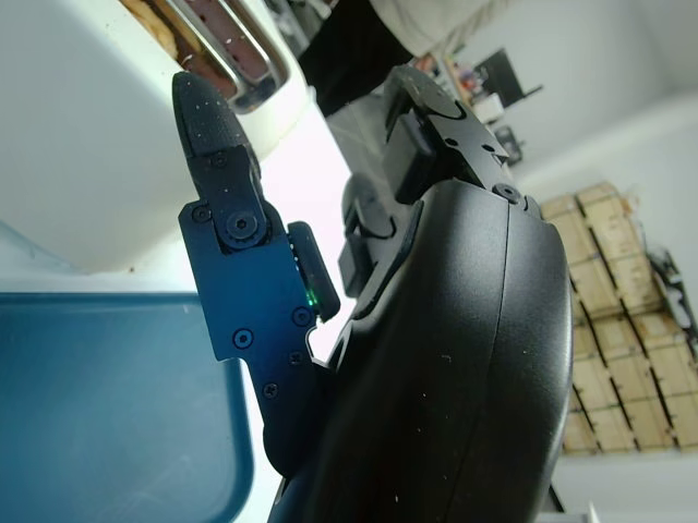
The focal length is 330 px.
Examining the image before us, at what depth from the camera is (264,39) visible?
0.194 m

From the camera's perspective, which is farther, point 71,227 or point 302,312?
point 71,227

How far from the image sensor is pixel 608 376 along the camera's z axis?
2.841 meters

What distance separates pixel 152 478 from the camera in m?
0.201

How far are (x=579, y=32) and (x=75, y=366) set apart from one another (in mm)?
4109

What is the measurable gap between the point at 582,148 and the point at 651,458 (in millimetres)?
2759

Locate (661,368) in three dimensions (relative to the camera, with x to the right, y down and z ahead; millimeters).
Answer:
(2653, 919, 2642)

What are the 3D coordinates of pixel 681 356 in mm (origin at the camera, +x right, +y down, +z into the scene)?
(2758, 804, 2573)

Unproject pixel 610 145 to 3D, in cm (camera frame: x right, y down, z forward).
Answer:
(232.6, -96.4, 279.4)

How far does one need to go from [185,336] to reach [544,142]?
12.436 ft

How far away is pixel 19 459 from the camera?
15.7 cm

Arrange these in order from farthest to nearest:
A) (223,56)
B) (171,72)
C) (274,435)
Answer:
(223,56) > (171,72) > (274,435)

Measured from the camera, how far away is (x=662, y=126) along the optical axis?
8.520 feet

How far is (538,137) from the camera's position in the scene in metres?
3.194

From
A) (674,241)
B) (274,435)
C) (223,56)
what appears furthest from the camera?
(674,241)

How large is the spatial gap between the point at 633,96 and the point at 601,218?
3.648 feet

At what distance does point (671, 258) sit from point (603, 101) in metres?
1.474

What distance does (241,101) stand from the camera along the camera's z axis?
0.156m

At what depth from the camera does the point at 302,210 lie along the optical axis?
43.5 centimetres

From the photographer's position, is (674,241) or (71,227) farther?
(674,241)

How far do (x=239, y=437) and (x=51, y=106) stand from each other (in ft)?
0.782

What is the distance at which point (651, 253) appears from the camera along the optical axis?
267.3cm

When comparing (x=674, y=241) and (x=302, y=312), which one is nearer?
(x=302, y=312)
